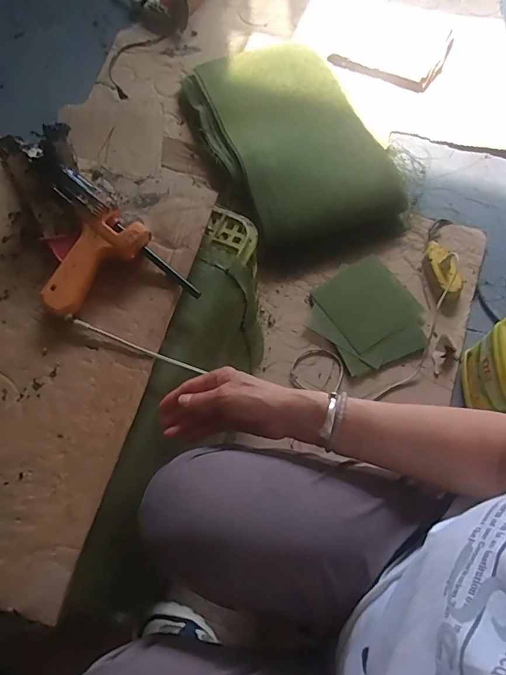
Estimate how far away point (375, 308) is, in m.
0.942
